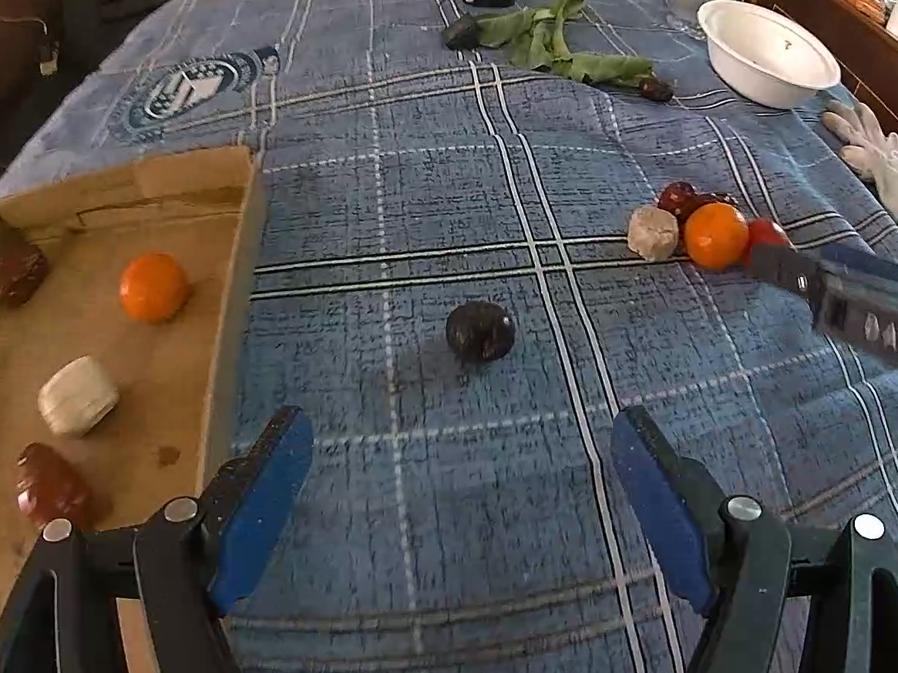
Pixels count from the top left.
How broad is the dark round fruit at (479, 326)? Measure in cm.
2.7
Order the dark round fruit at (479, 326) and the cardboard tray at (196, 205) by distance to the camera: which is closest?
dark round fruit
